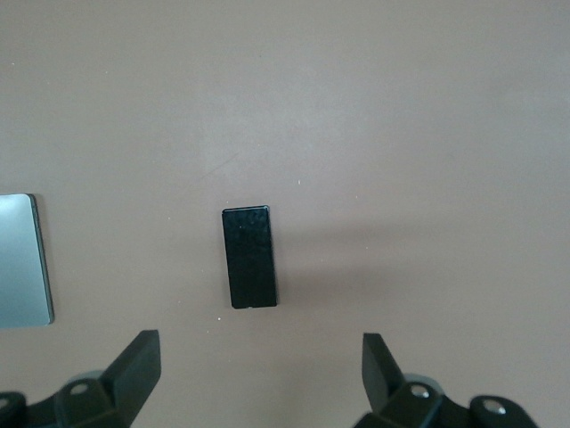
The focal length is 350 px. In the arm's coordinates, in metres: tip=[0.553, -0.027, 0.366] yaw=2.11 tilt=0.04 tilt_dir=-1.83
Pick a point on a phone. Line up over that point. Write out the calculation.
Phone: pixel (246, 225)
Going straight down, the gripper lands at: (284, 232)
Error right in the image ≈ -0.057 m
Error up in the image ≈ 0.013 m
Image right, in the arm's axes = (cos(yaw), sin(yaw)) = (cos(2.11), sin(2.11)) = (-0.513, 0.858)
Image up, in the arm's axes = (-sin(yaw), cos(yaw)) = (-0.858, -0.513)
Move = error right × image right + error up × image up = -0.057 × (-0.513, 0.858) + 0.013 × (-0.858, -0.513) = (0.018, -0.056) m
Goal = tip + move = (0.553, -0.027) + (0.018, -0.056) = (0.571, -0.083) m
Distance to move = √(0.018² + (-0.056)²) = 0.059 m
Lined up to begin with (within 0.02 m)? 0.059 ≥ 0.02, so no
